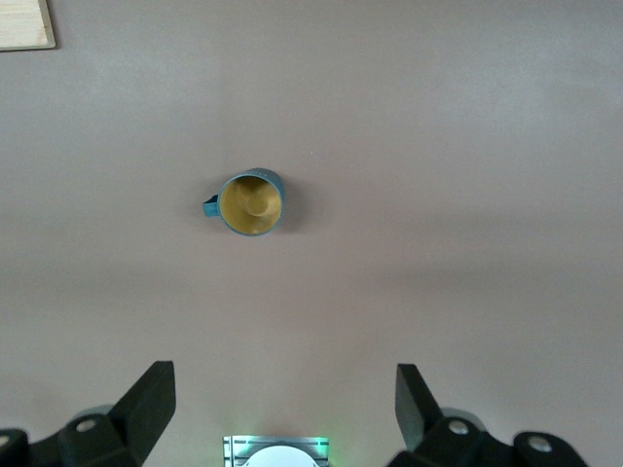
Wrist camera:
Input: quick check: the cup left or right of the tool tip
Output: Left
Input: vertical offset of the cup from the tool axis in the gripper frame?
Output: Up 62 millimetres
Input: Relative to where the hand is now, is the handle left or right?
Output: Left
